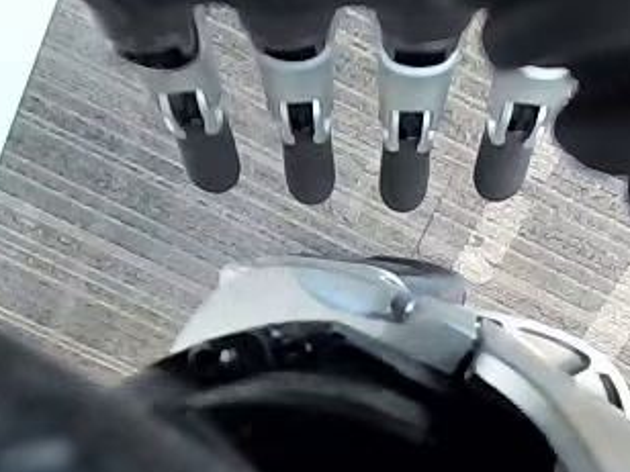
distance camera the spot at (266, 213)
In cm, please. 68.5 centimeters
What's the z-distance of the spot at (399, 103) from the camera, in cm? 16.6 centimeters
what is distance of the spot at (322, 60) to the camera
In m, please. 0.145 meters
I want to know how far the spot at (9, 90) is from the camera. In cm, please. 69.1 centimeters
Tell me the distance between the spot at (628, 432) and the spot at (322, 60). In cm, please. 10.1 centimeters
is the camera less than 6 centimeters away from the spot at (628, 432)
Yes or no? no
